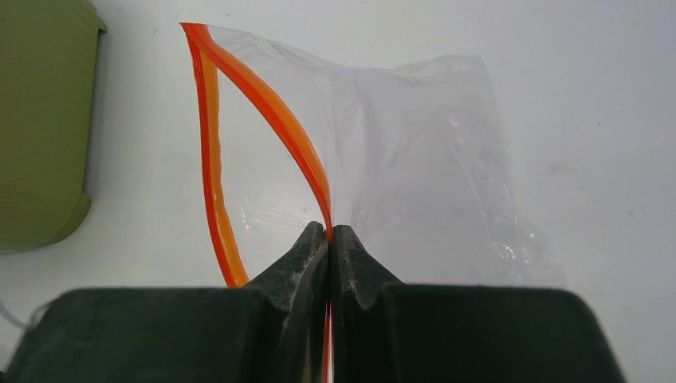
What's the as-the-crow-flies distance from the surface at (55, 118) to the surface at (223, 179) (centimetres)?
18.4 centimetres
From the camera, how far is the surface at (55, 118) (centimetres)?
36.0 centimetres
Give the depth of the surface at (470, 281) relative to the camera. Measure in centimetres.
33.9 centimetres
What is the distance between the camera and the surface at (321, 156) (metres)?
0.376 metres
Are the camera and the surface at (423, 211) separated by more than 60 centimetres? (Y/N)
N
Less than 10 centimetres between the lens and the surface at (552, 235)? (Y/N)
N
